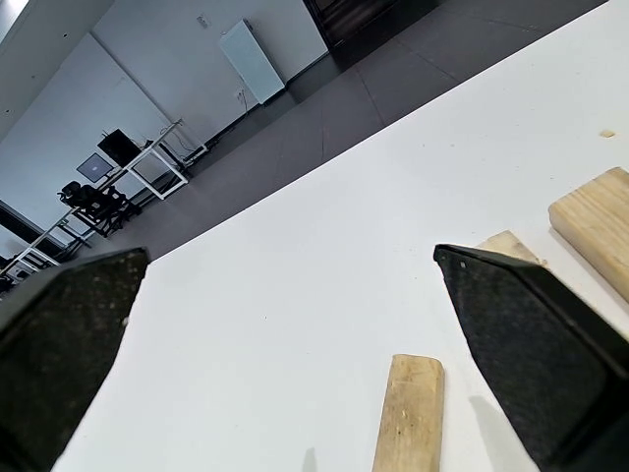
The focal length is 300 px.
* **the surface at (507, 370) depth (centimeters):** 6.6
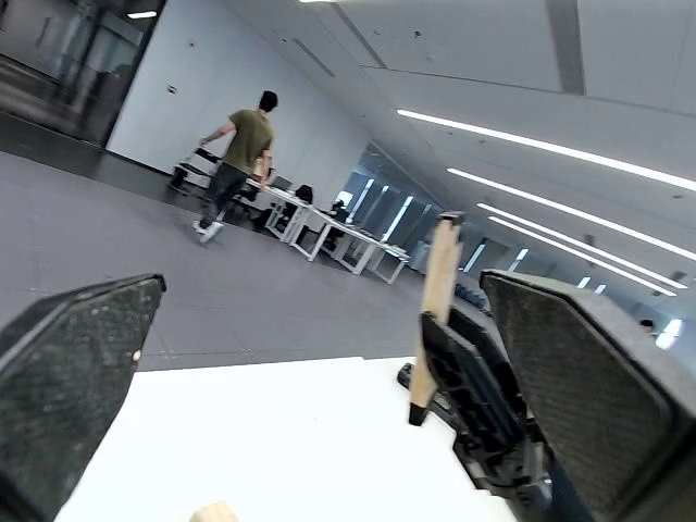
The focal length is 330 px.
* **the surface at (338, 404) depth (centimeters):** 65.1
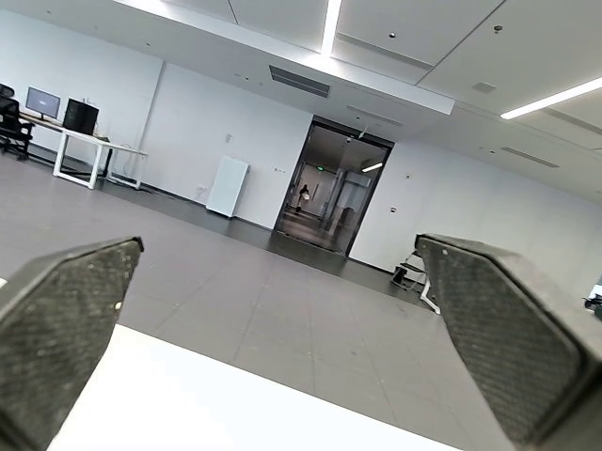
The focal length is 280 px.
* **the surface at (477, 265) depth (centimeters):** 6.6
